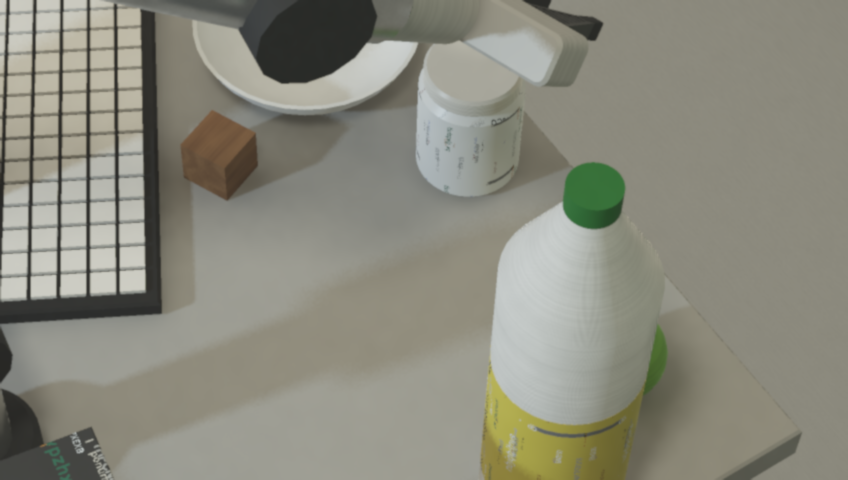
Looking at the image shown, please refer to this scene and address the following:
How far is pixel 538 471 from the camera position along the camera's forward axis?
3.867ft

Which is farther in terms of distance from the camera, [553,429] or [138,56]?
[138,56]

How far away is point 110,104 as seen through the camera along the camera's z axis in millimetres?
1433

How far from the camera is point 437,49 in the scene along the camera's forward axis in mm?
1360

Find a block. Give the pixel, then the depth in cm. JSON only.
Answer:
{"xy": [219, 155], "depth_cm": 138.5}

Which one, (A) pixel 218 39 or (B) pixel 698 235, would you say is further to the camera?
(B) pixel 698 235

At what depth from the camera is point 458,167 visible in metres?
1.384

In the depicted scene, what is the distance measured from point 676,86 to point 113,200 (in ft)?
4.187

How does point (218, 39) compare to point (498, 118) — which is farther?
point (218, 39)

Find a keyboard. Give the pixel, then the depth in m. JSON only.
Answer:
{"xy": [78, 161], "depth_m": 1.404}

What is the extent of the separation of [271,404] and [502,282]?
27.8cm

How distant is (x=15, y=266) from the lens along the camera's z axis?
4.436 ft

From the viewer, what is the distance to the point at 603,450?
1165 millimetres

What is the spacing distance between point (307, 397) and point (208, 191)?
177 millimetres

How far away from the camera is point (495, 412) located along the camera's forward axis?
117.1 centimetres

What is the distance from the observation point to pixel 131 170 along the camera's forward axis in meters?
1.400

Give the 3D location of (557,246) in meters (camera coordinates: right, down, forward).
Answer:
(0.067, 0.003, 1.052)

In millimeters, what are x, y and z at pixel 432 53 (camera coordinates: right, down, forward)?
(6, -121, 1358)

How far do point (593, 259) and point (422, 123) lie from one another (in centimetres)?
35.2
